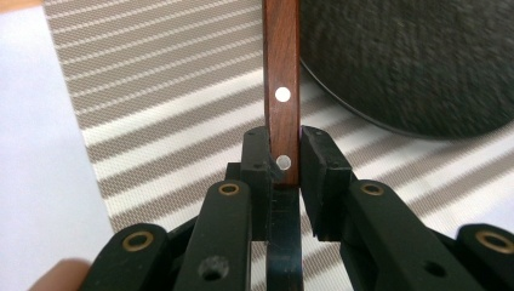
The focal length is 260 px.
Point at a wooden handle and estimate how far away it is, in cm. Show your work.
Pixel: (277, 120)
Endpoints: (264, 92), (298, 92)
Size in the image = 298 - 264 = 34 px
True size: about 1.2 cm
Depth = focal length * true size / size in the image = 260 * 1.2 / 34 = 9.2 cm
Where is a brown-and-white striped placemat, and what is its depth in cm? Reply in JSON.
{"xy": [161, 57], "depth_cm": 18.2}
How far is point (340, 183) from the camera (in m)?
0.08
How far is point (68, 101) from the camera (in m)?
0.17
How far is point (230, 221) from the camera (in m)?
0.06
